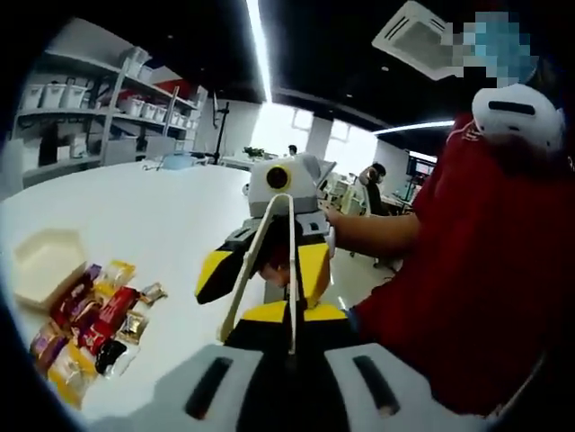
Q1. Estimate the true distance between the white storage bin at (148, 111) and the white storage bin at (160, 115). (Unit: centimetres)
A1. The straight-line distance between the white storage bin at (148, 111) and the white storage bin at (160, 115) is 46.3 centimetres.

